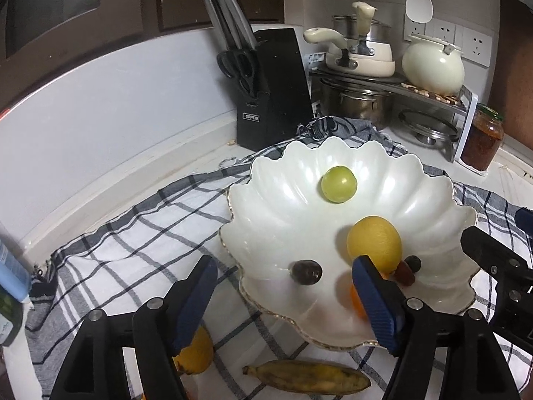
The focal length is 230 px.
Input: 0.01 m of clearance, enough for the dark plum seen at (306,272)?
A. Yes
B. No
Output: B. No
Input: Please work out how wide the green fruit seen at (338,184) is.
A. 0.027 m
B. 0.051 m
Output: B. 0.051 m
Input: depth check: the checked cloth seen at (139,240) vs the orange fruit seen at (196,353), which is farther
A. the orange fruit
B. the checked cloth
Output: B. the checked cloth
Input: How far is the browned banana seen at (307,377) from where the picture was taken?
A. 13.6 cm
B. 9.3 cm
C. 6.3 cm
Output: A. 13.6 cm
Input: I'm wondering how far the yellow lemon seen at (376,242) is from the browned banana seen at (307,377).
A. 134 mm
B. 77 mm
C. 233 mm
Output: A. 134 mm
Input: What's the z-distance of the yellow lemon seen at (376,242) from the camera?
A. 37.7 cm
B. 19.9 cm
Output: B. 19.9 cm
